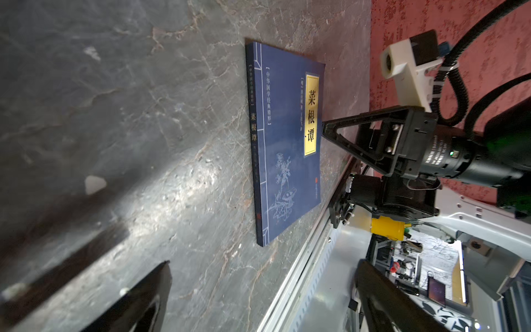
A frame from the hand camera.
1. Check the distance from my fingertips to the navy book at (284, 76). Answer in centimeters. Digits only.
16.8
2. Can you tell me the distance from the gripper's fingers to the yellow label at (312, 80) in centimeters? Digits only.
21.1
